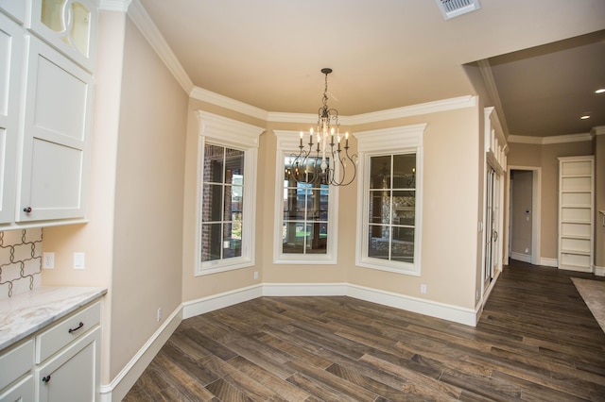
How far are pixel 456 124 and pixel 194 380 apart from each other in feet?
13.0

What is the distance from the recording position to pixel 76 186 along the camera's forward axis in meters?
1.89

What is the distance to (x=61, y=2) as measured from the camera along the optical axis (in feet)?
5.82

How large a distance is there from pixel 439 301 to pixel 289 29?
11.7 feet

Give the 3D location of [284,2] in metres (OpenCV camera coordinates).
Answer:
(-0.13, -1.38, 2.09)

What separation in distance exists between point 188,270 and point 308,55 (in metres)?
2.72

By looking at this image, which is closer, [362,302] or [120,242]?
[120,242]

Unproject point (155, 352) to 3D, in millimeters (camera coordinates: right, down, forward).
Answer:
(-1340, 1383, 2744)

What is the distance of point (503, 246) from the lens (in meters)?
6.77

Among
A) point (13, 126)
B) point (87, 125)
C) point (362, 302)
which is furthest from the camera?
point (362, 302)

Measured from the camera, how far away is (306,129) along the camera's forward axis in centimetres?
457

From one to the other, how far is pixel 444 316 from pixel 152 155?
381cm

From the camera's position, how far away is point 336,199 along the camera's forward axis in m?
4.72

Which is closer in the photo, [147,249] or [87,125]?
[87,125]

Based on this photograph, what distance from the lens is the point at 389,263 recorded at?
4332mm

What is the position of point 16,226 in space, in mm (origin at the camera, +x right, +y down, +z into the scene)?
(-1409, 128, 1483)

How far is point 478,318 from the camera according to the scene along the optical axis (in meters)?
3.80

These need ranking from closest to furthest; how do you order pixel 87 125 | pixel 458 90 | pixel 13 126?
pixel 13 126 < pixel 87 125 < pixel 458 90

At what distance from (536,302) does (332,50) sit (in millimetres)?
4771

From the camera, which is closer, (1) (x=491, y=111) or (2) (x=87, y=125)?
(2) (x=87, y=125)

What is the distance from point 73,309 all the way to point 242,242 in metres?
2.66

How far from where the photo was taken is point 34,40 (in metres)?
1.52

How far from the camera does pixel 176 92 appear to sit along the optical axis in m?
3.14
